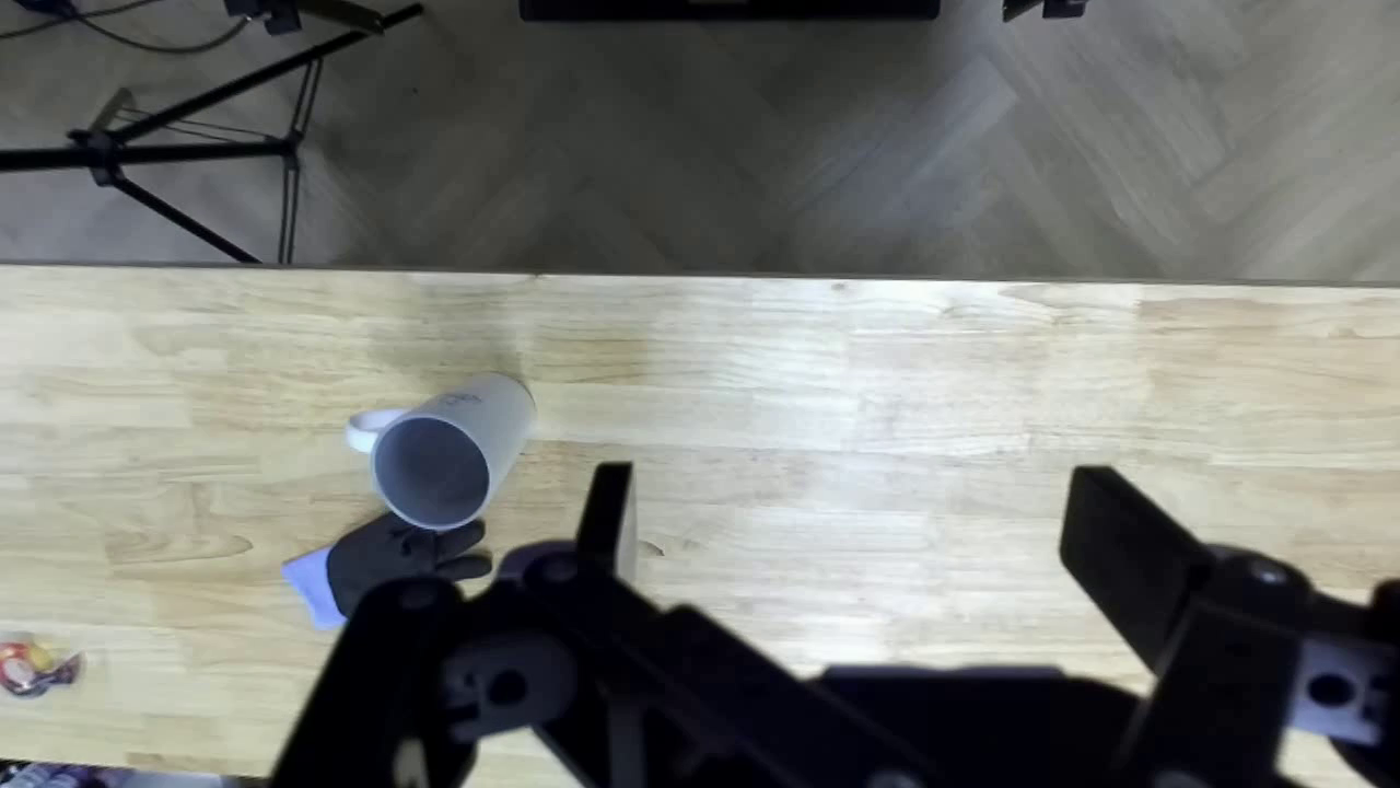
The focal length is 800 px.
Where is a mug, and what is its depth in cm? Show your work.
Pixel: (444, 447)
Edges: (373, 481), (528, 431)
Apparent span = √((528 − 373)² + (481 − 431)²) = 163 px
True span ≈ 11.6 cm
Depth = focal length × true span / apparent span = 800 × 11.6 / 163 = 56.9 cm
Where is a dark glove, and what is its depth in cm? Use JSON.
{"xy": [386, 551], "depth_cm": 68.6}
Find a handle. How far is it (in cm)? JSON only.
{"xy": [366, 423], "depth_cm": 57.0}
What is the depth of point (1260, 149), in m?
1.17
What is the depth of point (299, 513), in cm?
70.5
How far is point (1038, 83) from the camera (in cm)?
116.9
